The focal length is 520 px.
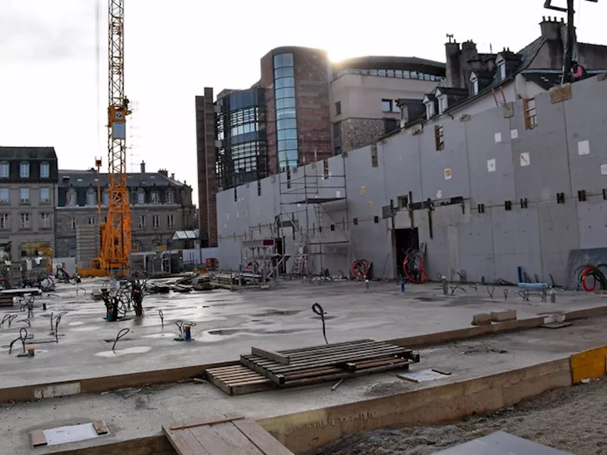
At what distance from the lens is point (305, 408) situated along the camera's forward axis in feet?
20.1

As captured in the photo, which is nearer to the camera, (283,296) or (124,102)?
(283,296)

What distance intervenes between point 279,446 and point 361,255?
2361 cm

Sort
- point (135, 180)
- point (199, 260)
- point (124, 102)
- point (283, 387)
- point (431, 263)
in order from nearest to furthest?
point (283, 387) → point (431, 263) → point (124, 102) → point (199, 260) → point (135, 180)

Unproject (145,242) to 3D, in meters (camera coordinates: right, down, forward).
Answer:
(-18.77, 1.80, 62.89)

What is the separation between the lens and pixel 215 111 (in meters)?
59.7

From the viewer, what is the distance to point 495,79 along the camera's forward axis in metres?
29.4

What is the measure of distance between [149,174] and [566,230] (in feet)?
196

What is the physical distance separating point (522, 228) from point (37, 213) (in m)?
55.6

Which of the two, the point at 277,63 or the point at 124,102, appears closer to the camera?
the point at 124,102

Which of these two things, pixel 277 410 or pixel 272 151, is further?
pixel 272 151

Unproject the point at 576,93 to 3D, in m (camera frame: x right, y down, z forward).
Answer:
(9.12, -4.48, 16.89)

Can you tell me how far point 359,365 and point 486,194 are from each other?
49.2 ft

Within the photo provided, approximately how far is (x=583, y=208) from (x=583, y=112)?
3.16 meters

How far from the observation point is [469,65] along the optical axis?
33678 millimetres

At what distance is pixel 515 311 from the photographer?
423 inches

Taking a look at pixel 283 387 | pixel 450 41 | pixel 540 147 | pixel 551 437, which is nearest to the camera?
pixel 551 437

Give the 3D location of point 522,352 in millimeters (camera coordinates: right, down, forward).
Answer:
(3638, 2073, 8449)

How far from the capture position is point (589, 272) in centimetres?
1554

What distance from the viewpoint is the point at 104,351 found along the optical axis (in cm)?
978

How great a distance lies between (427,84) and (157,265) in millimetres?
33218

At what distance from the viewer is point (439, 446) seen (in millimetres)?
5476

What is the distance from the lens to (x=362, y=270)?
27.3 meters
